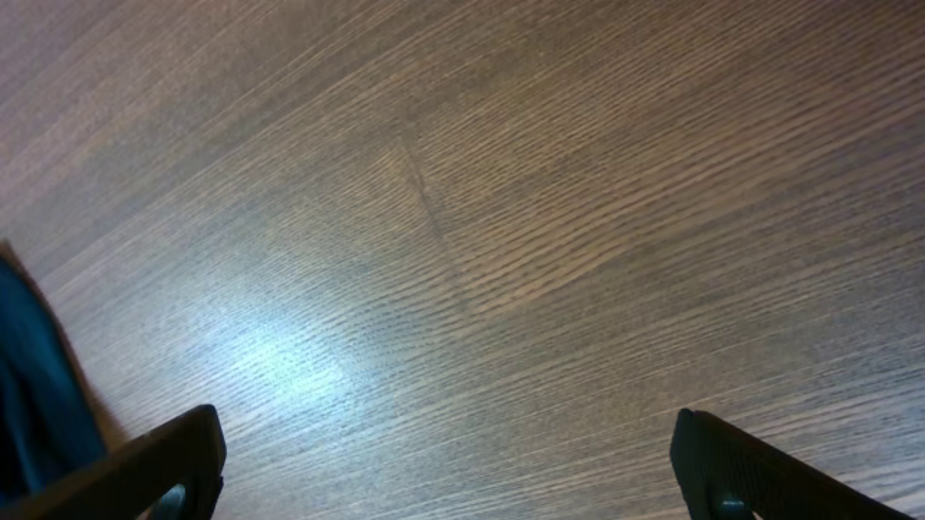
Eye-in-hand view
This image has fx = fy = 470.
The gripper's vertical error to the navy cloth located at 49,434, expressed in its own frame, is 6 inches down.
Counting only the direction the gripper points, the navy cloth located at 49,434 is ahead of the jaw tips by 6 inches.
